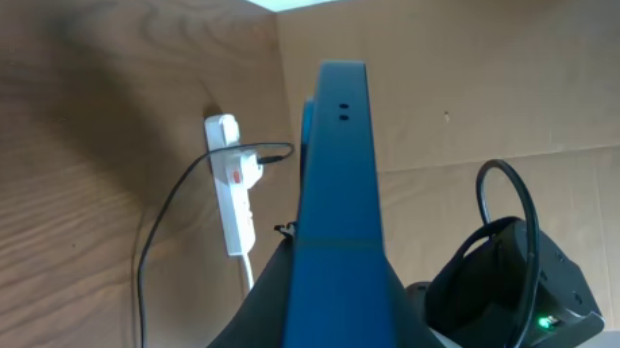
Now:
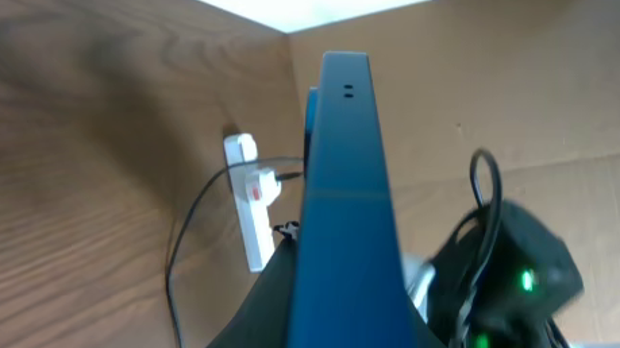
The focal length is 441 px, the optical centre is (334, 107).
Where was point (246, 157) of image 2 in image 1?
[228, 138]
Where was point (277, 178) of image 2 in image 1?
[259, 161]
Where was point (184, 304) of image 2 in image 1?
[157, 289]
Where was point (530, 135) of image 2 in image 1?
[516, 126]
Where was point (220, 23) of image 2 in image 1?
out of view
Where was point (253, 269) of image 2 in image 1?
[232, 253]
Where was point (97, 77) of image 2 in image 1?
[67, 49]
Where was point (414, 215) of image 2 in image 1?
[397, 201]
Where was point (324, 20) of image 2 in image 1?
[314, 0]
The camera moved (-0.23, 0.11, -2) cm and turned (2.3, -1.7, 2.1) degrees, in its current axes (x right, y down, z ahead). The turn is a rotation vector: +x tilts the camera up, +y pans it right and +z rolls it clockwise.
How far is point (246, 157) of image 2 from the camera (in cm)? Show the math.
Match in image 1: (228, 138)
Lens distortion: small
Corrected for the turn = (228, 138) rotated by (-2.3, 1.7, -2.1) degrees = (243, 159)
Shift in x = 243 − 246 = -3 px, too small to triangulate
Depth ≈ 64.6 cm
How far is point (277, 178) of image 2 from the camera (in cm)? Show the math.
Match in image 1: (259, 161)
Lens distortion: small
Corrected for the turn = (259, 161) rotated by (-2.3, 1.7, -2.1) degrees = (274, 181)
Shift in x = 274 − 277 = -3 px, too small to triangulate
Depth ≈ 65.8 cm
